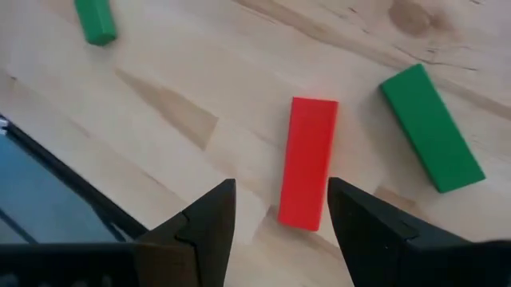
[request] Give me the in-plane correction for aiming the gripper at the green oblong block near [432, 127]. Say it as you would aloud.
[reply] nine centimetres to the right, one centimetre up
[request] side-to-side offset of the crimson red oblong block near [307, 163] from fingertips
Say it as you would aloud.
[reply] two centimetres to the right
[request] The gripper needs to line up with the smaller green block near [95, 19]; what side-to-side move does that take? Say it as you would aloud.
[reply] sixteen centimetres to the left
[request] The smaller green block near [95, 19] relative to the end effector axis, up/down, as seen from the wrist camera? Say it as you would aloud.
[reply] eight centimetres up
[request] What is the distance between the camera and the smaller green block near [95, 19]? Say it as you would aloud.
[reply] twenty-three centimetres
